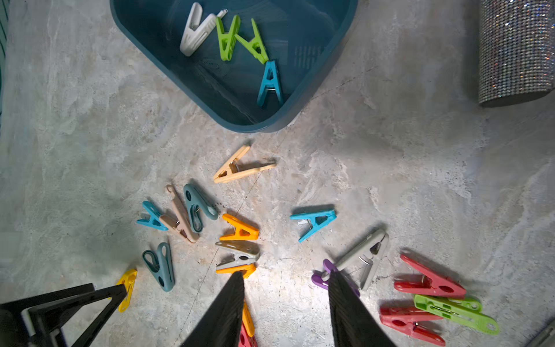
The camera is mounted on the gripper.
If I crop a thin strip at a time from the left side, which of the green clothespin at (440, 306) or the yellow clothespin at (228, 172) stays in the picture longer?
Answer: The green clothespin
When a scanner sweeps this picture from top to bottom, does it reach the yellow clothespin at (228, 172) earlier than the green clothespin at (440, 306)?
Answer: Yes
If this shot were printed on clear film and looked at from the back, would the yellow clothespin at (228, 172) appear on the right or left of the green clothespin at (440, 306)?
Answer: Right
